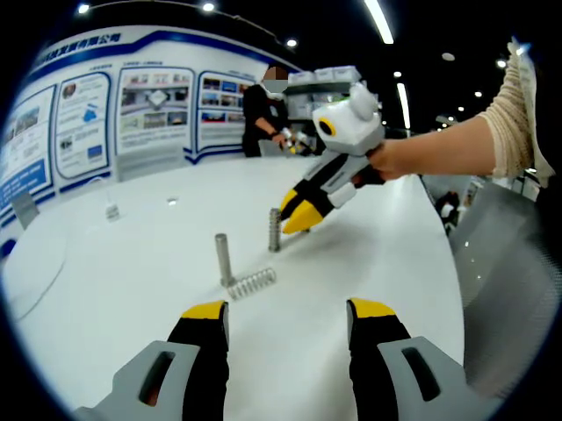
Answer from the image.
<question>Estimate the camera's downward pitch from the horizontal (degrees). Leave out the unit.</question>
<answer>22</answer>
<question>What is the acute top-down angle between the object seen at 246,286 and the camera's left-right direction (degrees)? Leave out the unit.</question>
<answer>40</answer>
